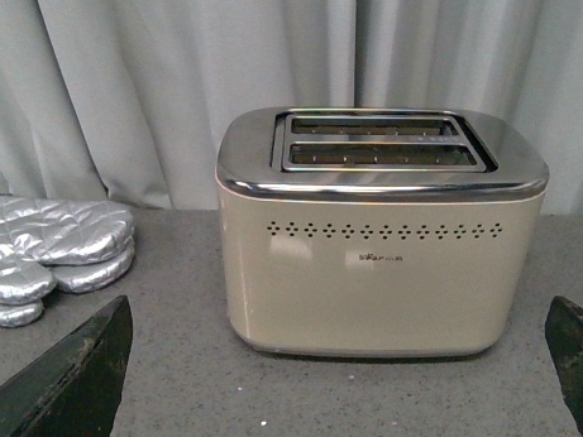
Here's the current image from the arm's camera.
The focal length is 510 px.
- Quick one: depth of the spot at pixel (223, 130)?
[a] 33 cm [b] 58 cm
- [b]
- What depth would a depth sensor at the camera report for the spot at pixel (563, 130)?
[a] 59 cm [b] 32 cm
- [a]
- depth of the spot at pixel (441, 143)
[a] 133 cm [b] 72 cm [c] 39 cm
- [c]
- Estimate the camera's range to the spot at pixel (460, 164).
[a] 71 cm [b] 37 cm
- [b]
